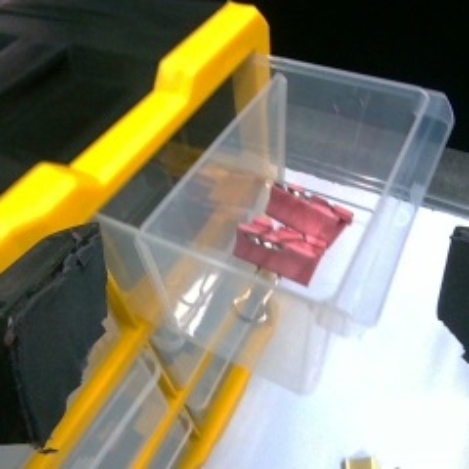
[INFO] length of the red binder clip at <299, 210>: 0.04 m
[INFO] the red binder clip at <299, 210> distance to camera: 0.22 m
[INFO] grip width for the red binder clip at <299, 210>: 0.02 m
